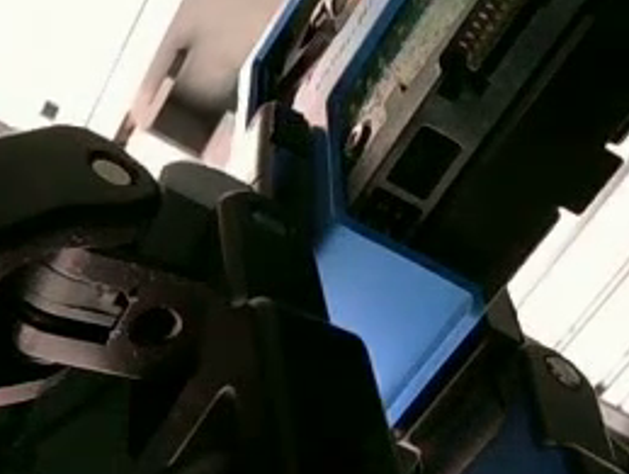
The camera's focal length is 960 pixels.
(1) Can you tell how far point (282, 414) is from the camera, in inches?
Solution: 3.3
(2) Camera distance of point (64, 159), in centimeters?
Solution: 10.6
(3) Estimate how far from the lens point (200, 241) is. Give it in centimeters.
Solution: 11.4
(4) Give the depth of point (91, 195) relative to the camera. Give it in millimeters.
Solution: 103
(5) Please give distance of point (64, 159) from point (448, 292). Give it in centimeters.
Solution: 5.5
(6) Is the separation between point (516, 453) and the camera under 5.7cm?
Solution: no
